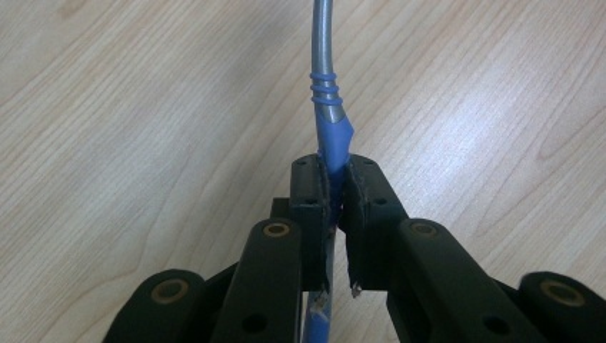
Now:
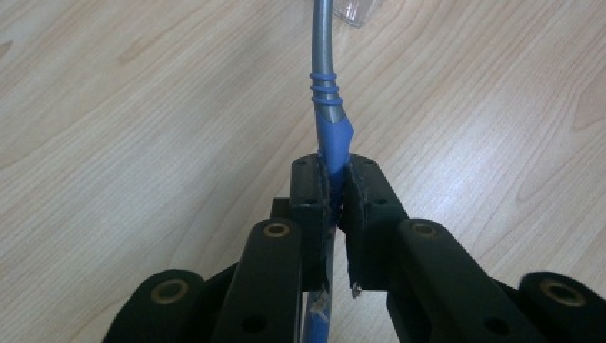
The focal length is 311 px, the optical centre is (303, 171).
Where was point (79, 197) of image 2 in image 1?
[36, 178]
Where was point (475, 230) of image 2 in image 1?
[488, 195]
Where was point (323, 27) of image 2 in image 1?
moved
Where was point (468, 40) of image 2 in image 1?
out of view
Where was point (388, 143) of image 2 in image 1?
[386, 98]
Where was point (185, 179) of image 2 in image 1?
[153, 151]
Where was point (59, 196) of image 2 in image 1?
[13, 177]
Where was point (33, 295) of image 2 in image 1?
[0, 285]
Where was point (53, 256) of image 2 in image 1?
[16, 244]
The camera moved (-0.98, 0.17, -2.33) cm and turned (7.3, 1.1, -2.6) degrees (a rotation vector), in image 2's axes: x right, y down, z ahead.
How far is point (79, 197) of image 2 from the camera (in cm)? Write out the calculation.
In image 1: (36, 178)
Lens distortion: small
With the camera's turn undone = (36, 178) rotated by (-7.3, -1.1, 2.6) degrees = (22, 206)
Shift in x = 22 - 79 = -57 px
Pixels from centre = 22 - 303 = -281 px
Depth = (focal length * move right - pixels from centre * move ahead) / shift = (311 * (-0.98) - (-281) * (-2.33)) / (-57) = (-304.78 - 654.73) / (-57) = -959.51 / (-57) = 16.8 cm
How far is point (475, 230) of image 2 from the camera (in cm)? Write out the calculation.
In image 1: (488, 195)
Lens distortion: small
With the camera's turn undone = (488, 195) rotated by (-7.3, -1.1, 2.6) degrees = (481, 243)
Shift in y = 243 - 230 = 13 px
Pixels from centre = 243 - 171 = 72 px
Depth = (focal length * move down - pixels from centre * move ahead) / shift = (311 * 0.17 - 72 * (-2.33)) / 13 = (52.87 - (-167.76)) / 13 = 220.63 / 13 = 17.0 cm
